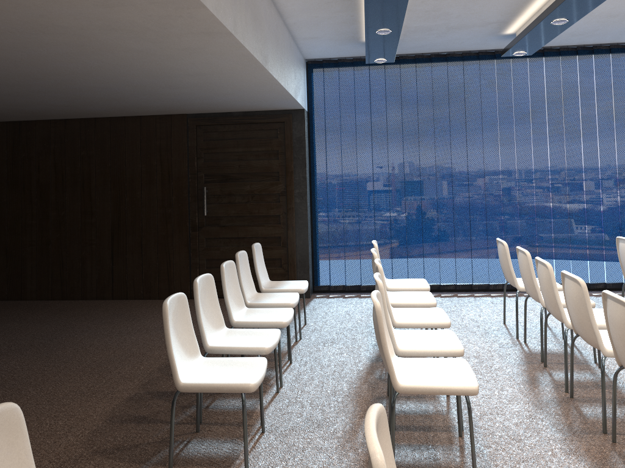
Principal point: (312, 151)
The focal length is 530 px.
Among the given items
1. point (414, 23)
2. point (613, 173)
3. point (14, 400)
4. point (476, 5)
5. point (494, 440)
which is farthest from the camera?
point (613, 173)

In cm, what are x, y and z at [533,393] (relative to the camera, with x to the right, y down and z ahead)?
(155, 170, 375)

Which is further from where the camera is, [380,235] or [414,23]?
[380,235]

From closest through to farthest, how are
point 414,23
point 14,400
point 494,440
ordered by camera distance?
point 494,440 < point 14,400 < point 414,23

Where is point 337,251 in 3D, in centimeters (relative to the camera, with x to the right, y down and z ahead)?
(33, 133, 710)

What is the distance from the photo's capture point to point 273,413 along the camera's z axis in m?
3.56

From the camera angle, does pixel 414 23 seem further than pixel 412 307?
Yes

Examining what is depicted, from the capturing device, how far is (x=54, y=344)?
524 centimetres

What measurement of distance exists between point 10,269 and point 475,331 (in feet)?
20.0

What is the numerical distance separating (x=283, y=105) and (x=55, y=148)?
10.8 feet

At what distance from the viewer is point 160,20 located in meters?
2.96

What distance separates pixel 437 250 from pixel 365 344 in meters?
2.39

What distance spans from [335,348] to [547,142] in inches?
157

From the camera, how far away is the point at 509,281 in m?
5.20

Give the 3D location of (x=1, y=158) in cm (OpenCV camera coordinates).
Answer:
(-430, 9, 740)

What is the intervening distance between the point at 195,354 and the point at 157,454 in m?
0.57

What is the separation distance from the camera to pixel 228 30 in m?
3.19

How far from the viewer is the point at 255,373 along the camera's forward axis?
3.05m

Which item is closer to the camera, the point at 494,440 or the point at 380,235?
the point at 494,440

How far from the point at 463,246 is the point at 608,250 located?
1787mm

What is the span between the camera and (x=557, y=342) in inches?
191

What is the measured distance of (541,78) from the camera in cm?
694

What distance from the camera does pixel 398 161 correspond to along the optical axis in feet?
23.2
